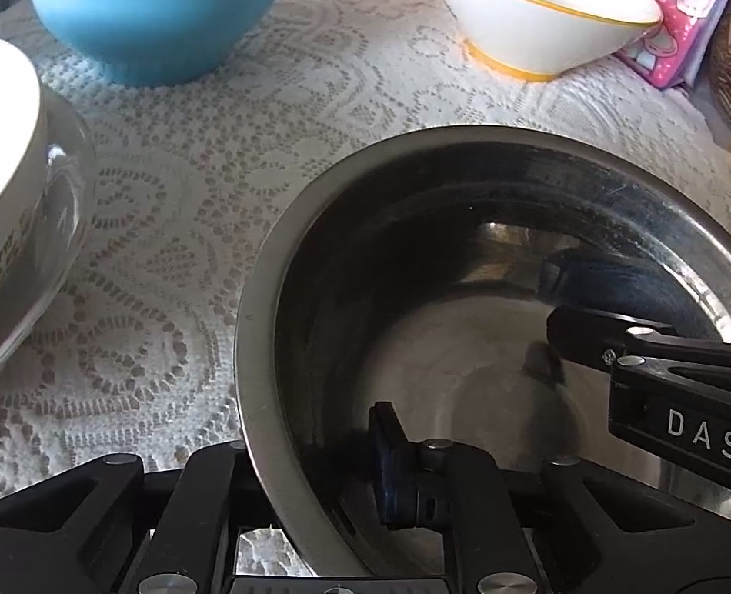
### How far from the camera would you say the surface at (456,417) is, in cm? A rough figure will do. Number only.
17

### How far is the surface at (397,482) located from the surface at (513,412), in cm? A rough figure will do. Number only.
8

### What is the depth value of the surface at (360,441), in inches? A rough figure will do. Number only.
6

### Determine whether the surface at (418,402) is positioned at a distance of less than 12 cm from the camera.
No.

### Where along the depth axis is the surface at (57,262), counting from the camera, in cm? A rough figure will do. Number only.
15

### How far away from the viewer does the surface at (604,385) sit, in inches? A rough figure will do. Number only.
7

